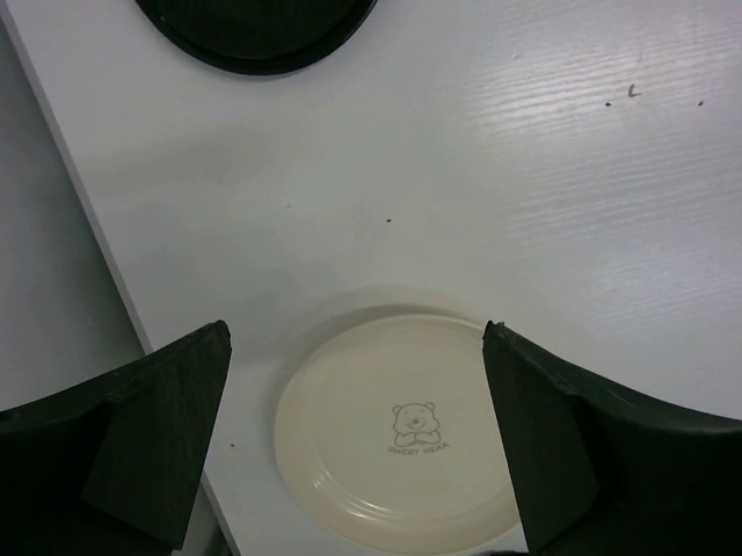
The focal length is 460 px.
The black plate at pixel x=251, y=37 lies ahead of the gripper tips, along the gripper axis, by 17.8 centimetres.
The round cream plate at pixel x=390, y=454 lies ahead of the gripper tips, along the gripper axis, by 3.6 centimetres.
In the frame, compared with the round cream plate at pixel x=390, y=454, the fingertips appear higher.
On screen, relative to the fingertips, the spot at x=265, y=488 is lower.
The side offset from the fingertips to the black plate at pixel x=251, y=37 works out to 6.0 centimetres to the left.
